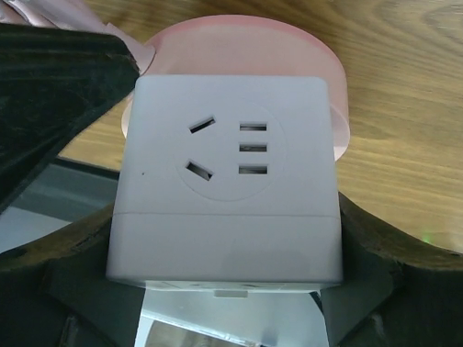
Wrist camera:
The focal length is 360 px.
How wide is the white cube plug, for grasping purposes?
Approximately 5.8 cm
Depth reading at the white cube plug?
Approximately 9.4 cm
